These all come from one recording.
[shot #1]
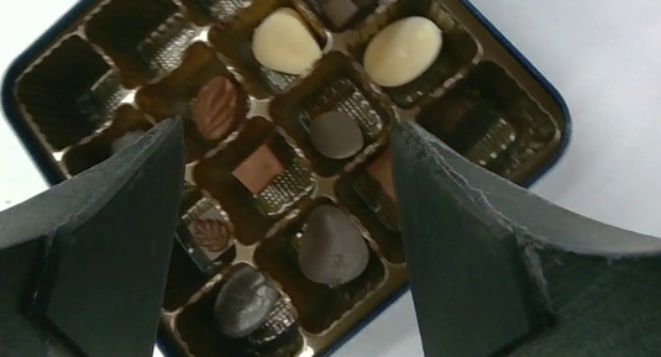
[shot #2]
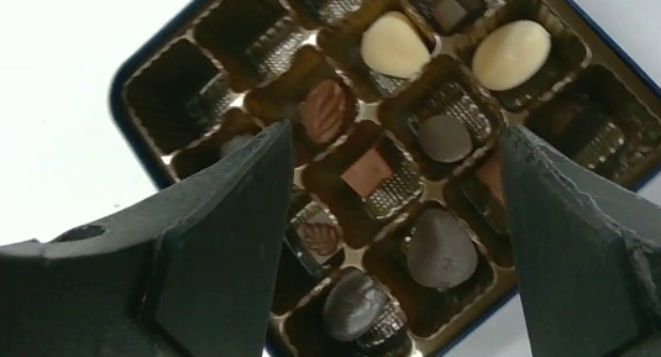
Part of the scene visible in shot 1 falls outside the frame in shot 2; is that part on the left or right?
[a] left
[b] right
b
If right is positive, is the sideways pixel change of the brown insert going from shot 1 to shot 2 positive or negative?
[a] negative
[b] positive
b
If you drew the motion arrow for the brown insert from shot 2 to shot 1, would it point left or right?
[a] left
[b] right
a
